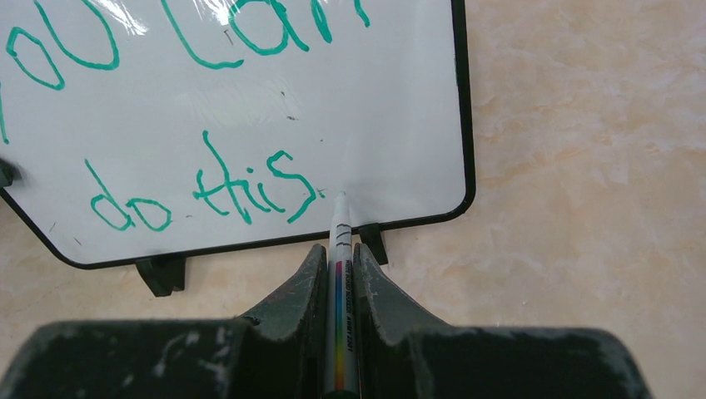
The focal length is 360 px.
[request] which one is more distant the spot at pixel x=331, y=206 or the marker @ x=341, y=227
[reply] Farther: the spot at pixel x=331, y=206
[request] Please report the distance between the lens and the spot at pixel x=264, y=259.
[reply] Estimated at 26.7 centimetres.
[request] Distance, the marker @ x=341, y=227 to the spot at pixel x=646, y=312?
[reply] Around 19.8 centimetres.
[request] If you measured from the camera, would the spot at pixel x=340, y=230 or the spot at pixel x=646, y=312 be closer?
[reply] It's the spot at pixel x=340, y=230.
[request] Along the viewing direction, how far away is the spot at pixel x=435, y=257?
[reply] 24.7 centimetres, roughly.
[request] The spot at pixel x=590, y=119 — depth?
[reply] Looks like 26.1 centimetres.
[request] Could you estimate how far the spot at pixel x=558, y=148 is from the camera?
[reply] The camera is 25.8 centimetres from the spot at pixel x=558, y=148.
